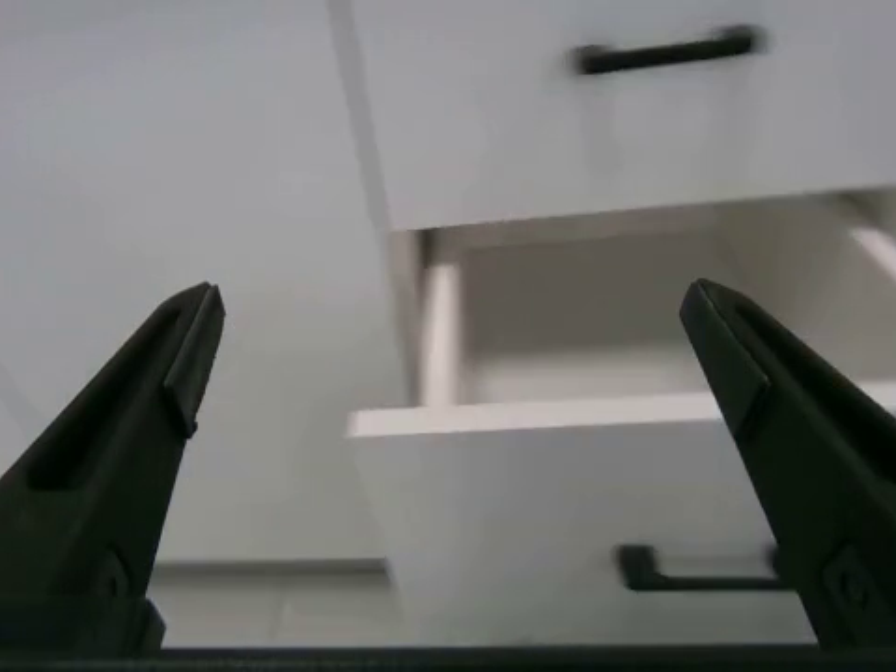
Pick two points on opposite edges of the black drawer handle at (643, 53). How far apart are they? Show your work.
Real size ≈ 10.4 cm
Opposite edges: (574, 63), (763, 37)
Size in pixels = sqrt((763 - 574)^2 + (63 - 37)^2) = 191 px
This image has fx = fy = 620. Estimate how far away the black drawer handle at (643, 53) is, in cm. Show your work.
Distance from the camera = focal length * real size / size in pixels = 620 * 10.4 / 191 = 33.8 cm
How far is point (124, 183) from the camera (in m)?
0.429
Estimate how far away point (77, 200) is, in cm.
44.1
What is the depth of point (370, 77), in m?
0.375
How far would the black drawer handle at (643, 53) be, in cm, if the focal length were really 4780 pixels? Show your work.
Distance from the camera = focal length * real size / size in pixels = 4780 * 10.4 / 191 = 260.3 cm
